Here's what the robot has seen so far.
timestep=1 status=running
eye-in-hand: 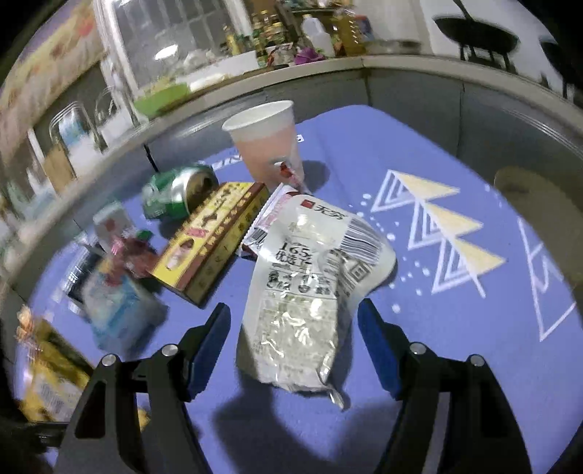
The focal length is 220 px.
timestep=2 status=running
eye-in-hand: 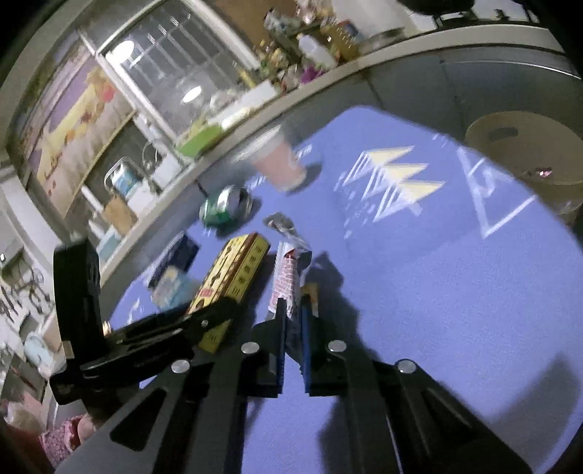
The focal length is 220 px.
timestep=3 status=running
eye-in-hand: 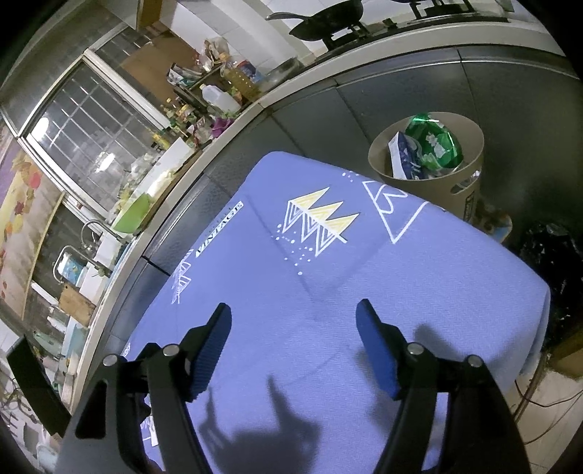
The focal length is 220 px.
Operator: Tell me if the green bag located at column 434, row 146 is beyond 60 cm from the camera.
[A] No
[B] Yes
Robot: A
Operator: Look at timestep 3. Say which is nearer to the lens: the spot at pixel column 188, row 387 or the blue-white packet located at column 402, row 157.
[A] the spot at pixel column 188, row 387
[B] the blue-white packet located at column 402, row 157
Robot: A
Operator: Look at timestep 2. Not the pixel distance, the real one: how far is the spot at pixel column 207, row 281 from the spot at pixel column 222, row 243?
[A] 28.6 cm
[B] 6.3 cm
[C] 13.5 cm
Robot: C
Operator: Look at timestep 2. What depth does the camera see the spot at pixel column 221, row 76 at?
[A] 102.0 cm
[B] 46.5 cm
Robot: A
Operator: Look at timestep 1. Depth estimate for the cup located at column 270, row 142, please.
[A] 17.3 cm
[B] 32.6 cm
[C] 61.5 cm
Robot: A
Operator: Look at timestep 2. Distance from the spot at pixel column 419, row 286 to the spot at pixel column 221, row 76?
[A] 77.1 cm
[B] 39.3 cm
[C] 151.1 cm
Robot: C
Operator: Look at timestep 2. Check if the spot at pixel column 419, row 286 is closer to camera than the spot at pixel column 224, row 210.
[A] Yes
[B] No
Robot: A
